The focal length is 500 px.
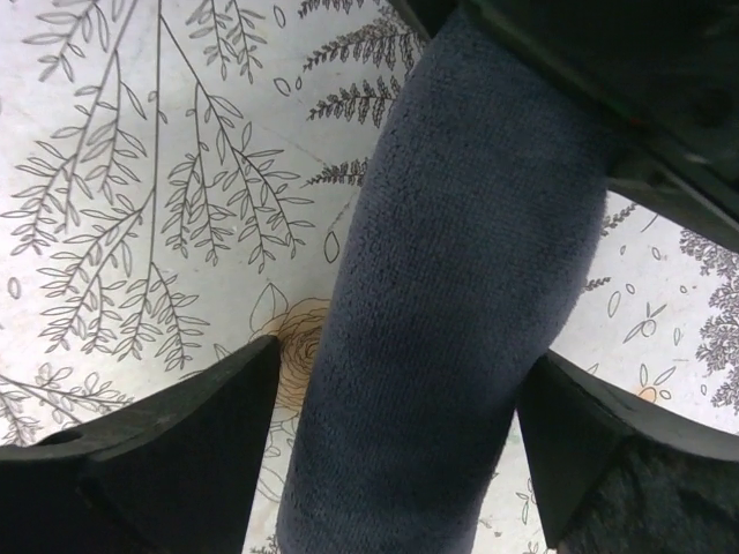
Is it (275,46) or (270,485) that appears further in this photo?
(270,485)

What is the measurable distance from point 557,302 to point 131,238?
110 millimetres

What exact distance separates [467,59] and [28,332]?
13.3 centimetres

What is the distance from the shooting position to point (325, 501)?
4.92 inches

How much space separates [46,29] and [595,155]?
12.6 centimetres

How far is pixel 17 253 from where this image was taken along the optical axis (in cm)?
13.3

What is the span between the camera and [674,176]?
0.061 meters

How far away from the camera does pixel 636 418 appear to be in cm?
8.0

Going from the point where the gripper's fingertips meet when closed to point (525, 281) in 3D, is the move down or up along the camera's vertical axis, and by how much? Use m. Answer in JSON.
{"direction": "up", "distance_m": 0.018}

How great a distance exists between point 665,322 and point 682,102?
0.164 m

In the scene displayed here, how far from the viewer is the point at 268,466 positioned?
0.167m

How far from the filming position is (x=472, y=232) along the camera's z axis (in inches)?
3.75

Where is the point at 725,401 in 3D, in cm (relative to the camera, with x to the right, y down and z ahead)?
(15.4, 5.4, 20.6)

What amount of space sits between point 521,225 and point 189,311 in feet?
0.322

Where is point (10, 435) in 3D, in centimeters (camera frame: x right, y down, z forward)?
(-10.2, 4.5, 14.7)

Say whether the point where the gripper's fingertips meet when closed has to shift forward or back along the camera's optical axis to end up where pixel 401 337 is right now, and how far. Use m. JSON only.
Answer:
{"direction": "back", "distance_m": 0.044}

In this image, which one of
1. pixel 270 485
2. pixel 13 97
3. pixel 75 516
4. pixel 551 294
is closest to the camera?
pixel 75 516

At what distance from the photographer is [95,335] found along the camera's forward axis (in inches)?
5.64

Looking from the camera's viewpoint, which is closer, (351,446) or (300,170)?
(351,446)

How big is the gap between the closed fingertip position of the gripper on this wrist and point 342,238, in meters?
0.034

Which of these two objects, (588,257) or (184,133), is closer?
(588,257)

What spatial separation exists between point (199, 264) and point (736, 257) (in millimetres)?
193

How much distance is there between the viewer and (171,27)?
0.412 ft

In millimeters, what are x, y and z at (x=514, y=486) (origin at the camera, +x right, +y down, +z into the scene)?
(57, 83, 193)

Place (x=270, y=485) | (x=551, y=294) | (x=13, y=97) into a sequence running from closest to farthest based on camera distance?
(x=551, y=294) → (x=13, y=97) → (x=270, y=485)

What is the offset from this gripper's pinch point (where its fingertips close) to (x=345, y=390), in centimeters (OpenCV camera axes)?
(-1.2, 0.7, -3.5)

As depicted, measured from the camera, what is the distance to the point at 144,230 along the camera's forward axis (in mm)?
138
